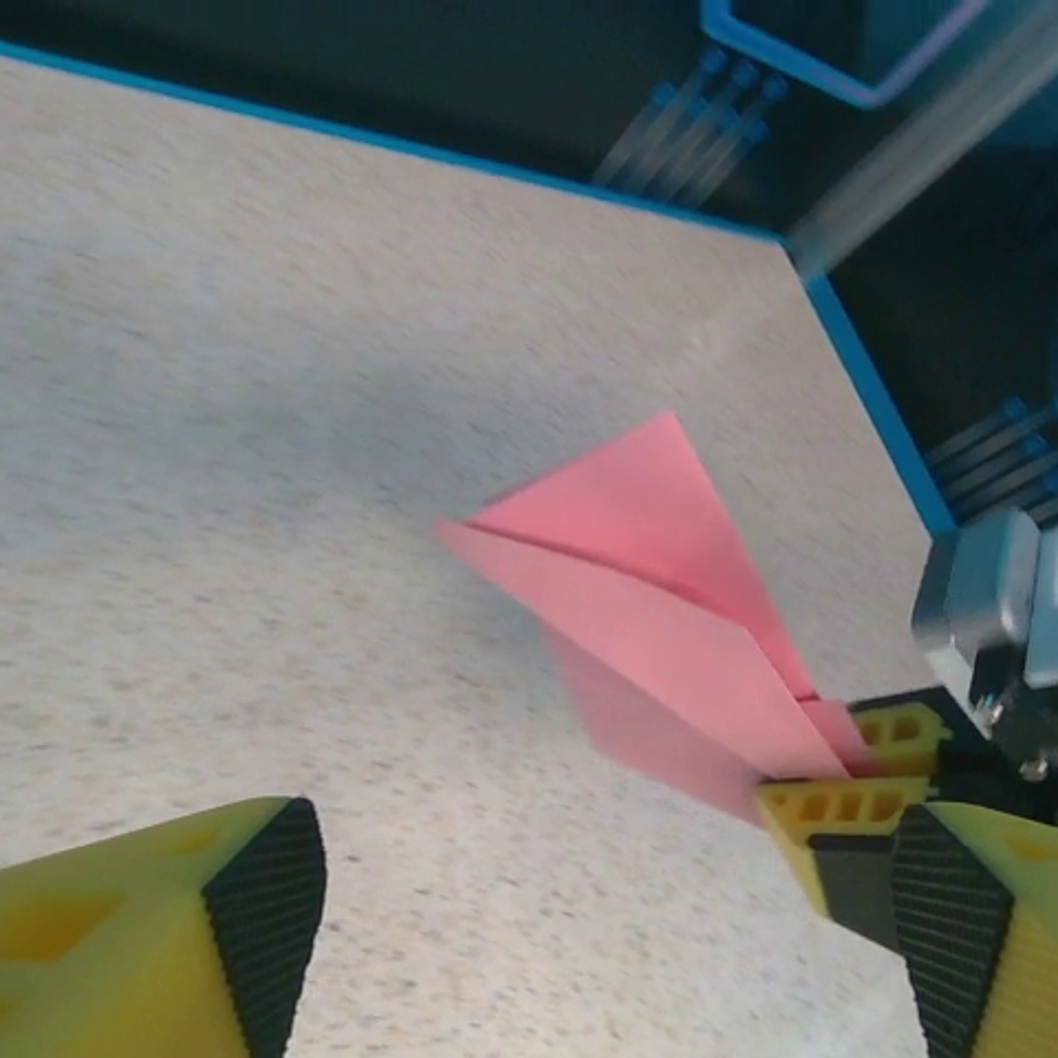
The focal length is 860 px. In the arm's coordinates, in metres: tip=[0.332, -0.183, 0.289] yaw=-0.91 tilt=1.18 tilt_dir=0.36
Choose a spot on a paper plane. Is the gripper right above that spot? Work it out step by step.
Paper plane: pixel (651, 618)
Going straight down, the gripper lands at: (117, 1023)
Error right in the image ≈ 0.080 m
Error up in the image ≈ 0.096 m
Image right, in the arm's axes = (cos(yaw), sin(yaw)) = (cos(-0.91), sin(-0.91)) = (0.614, -0.790)
Image up, in the arm's axes = (-sin(yaw), cos(yaw)) = (0.790, 0.614)
Move = error right × image right + error up × image up = 0.080 × (0.614, -0.790) + 0.096 × (0.790, 0.614) = (0.125, -0.004) m
Goal = tip + move = (0.332, -0.183) + (0.125, -0.004) = (0.457, -0.187) m
Distance to move = √(0.125² + (-0.004)²) = 0.125 m
Lined up (within 0.02 m)? 0.125 ≥ 0.02, so no
